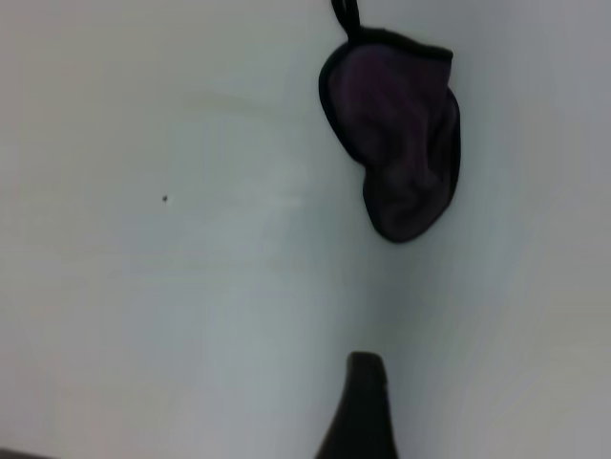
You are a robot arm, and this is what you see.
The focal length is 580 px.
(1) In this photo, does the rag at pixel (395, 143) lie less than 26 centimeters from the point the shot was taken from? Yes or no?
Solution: no
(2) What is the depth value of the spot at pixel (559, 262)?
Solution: That's 49.2 centimeters.
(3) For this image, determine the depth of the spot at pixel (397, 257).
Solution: That's 48.6 centimeters.
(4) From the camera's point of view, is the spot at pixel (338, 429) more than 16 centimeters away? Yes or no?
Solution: no
